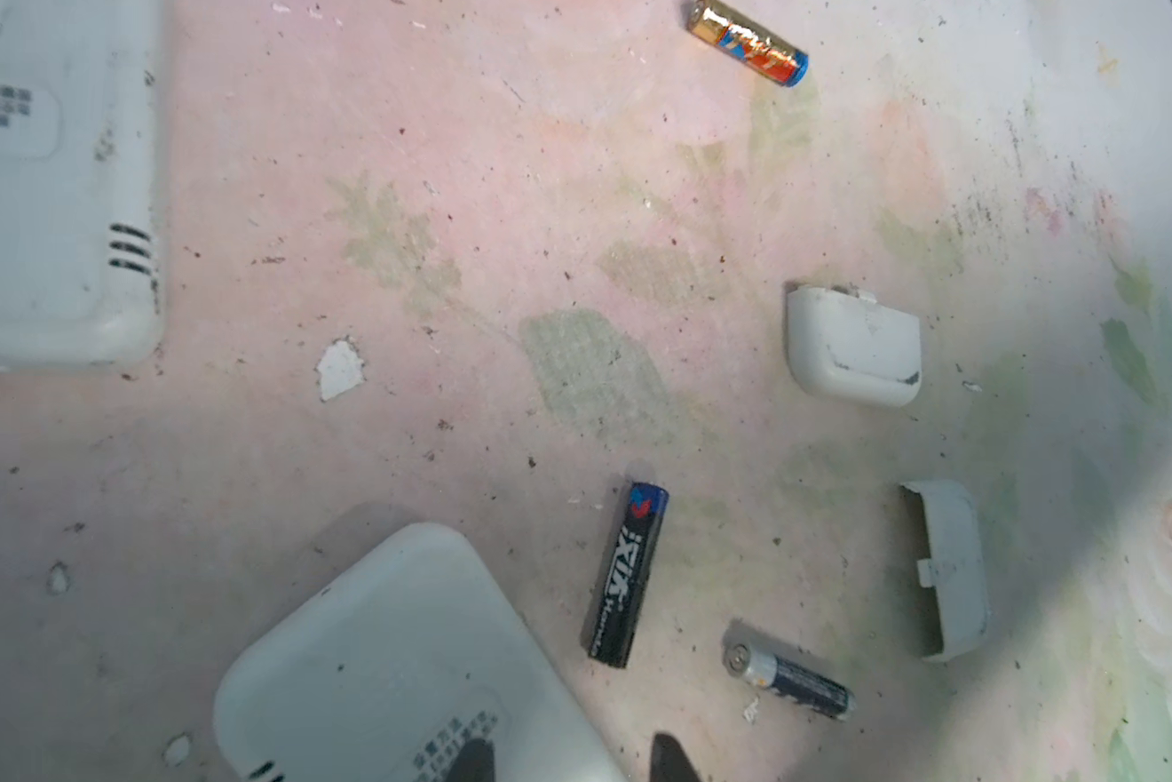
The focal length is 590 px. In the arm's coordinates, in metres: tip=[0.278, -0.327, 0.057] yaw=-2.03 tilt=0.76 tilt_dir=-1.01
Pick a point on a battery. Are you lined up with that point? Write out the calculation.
Battery: pixel (644, 514)
Spot straight below the gripper: (488, 710)
Error right in the picture ≈ 0.042 m
Error up in the picture ≈ 0.036 m
Picture right, in the arm's axes = (cos(yaw), sin(yaw)) = (cos(-2.03), sin(-2.03)) = (-0.443, -0.896)
Picture up, in the arm's axes = (-sin(yaw), cos(yaw)) = (0.896, -0.443)
Move = error right · picture right + error up · picture up = 0.042 · (-0.443, -0.896) + 0.036 · (0.896, -0.443) = (0.014, -0.054) m
Target = tip + move = (0.278, -0.327) + (0.014, -0.054) = (0.292, -0.381) m
Distance to move = √(0.014² + (-0.054)²) = 0.056 m
Lined up (within 0.02 m)? 0.056 ≥ 0.02, so no
